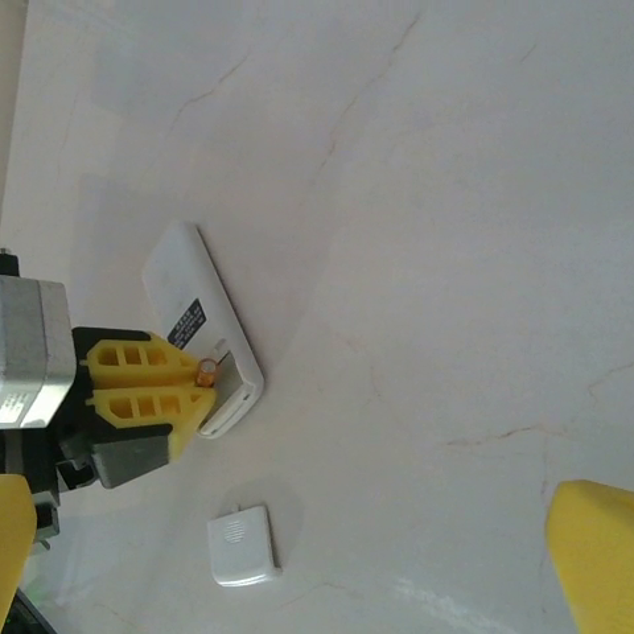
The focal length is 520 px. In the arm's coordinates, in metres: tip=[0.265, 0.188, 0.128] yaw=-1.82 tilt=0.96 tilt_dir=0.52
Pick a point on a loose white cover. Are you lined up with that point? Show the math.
Loose white cover: at (241, 546)
Where the gripper would land if it went straight down: (532, 458)
Gap right in the image ≈ -0.146 m
Gap up in the image ≈ -0.055 m
Image right, in the arm's axes = (cos(yaw), sin(yaw)) = (cos(-1.82), sin(-1.82)) = (-0.247, -0.969)
Image up, in the arm's axes = (-sin(yaw), cos(yaw)) = (0.969, -0.247)
Move = gap right × image right + gap up × image up = -0.146 × (-0.247, -0.969) + (-0.055) × (0.969, -0.247) = (-0.017, 0.155) m
Goal = tip + move = (0.265, 0.188) + (-0.017, 0.155) = (0.248, 0.343) m
Length of the move = √((-0.017)² + 0.155²) = 0.156 m
Lined up (within 0.02 m)? 0.156 ≥ 0.02, so no
